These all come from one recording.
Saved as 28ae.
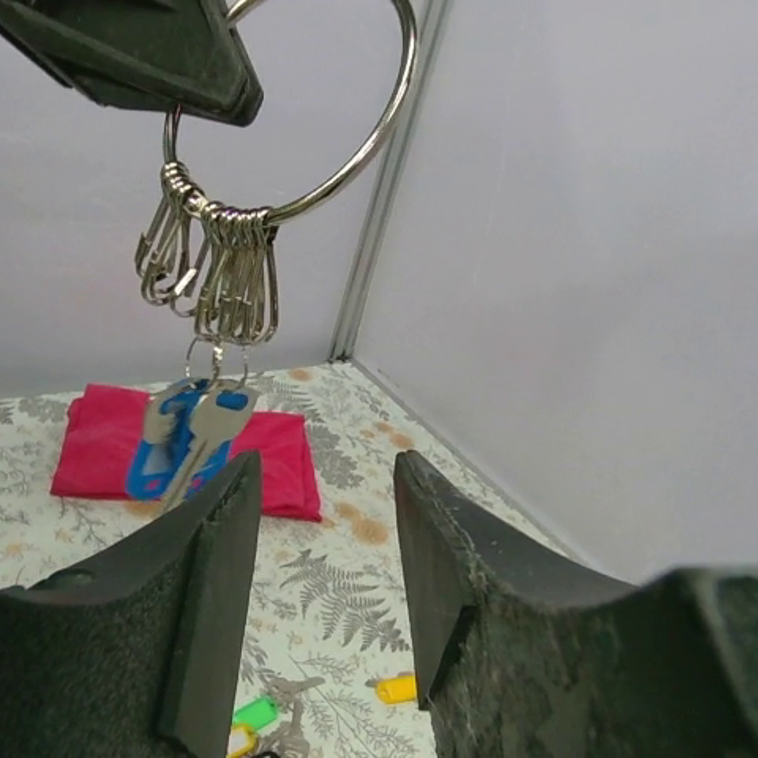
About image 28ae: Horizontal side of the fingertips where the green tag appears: left
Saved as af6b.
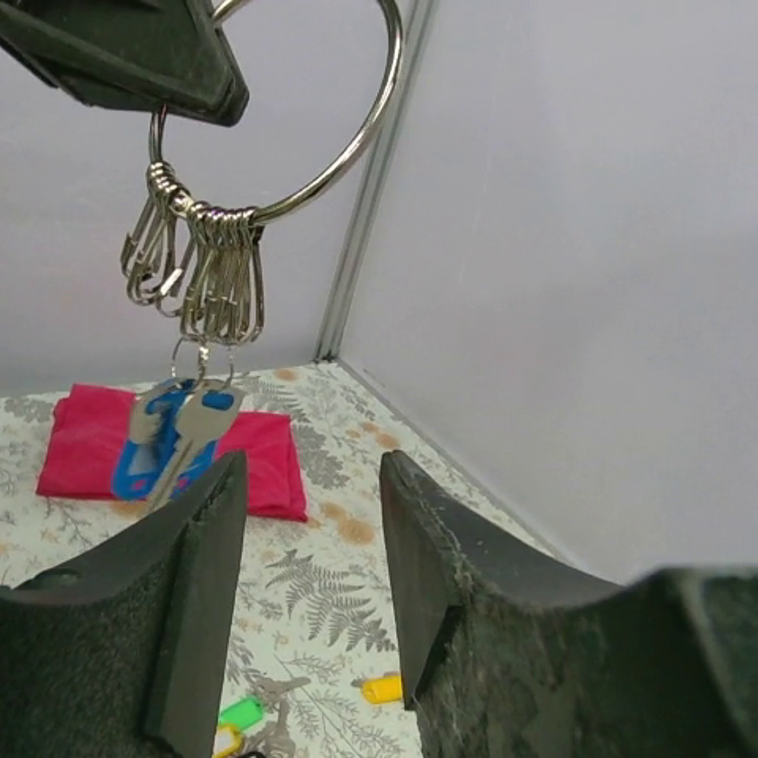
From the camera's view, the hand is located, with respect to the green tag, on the right.
